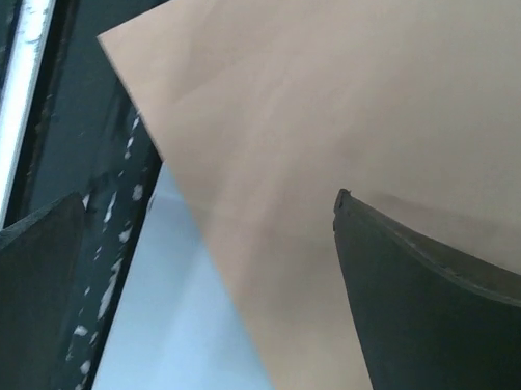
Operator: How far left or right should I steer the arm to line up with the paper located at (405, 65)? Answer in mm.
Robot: right 67 mm
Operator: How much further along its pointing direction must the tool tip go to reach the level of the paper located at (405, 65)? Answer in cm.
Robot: 3.7 cm
